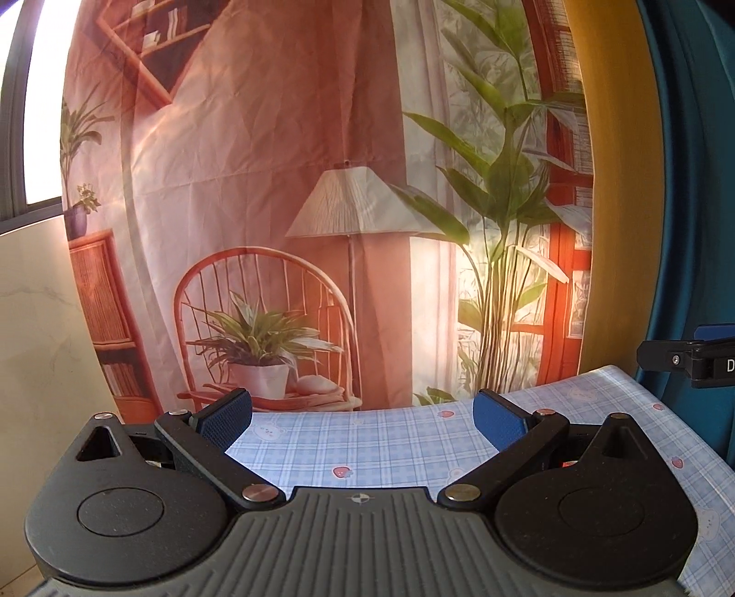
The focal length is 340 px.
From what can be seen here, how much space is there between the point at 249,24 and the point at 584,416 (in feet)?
3.299

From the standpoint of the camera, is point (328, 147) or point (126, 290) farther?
point (126, 290)

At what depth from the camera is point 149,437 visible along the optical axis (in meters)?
0.083

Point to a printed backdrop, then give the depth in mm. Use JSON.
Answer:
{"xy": [285, 183], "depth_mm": 596}

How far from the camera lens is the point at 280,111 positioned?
54.8 centimetres

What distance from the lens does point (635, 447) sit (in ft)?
0.217

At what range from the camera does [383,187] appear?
585 millimetres

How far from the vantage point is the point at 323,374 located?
0.733 m

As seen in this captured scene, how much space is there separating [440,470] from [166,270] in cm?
68.8

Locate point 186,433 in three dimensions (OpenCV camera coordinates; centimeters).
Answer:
(-4.8, 3.5, 8.1)

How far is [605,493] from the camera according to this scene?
0.159ft

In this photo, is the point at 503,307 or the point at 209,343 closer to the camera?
the point at 503,307

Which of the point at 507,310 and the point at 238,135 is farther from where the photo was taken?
the point at 507,310

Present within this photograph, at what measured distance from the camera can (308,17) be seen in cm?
47.1

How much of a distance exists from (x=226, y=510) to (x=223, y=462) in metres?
0.019

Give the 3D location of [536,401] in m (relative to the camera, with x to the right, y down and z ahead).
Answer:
(0.348, 0.187, 0.595)

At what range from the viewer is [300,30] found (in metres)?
0.483

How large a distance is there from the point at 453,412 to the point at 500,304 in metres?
0.233

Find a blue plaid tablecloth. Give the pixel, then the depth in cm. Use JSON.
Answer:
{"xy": [367, 445], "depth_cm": 54.3}
